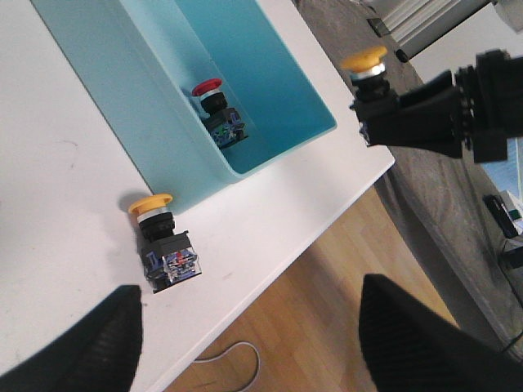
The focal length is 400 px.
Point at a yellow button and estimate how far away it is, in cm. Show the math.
Location: (358, 63)
Edge pixels: (344, 69), (387, 51)
Size in the image = √((387 - 344)² + (69 - 51)²) = 47 px
Actual size ≈ 3.7 cm
Depth = focal length × actual size / size in the image = 400 × 3.7 / 47 = 31.5 cm
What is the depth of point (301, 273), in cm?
151.1
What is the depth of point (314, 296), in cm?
149.8
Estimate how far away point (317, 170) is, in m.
0.620
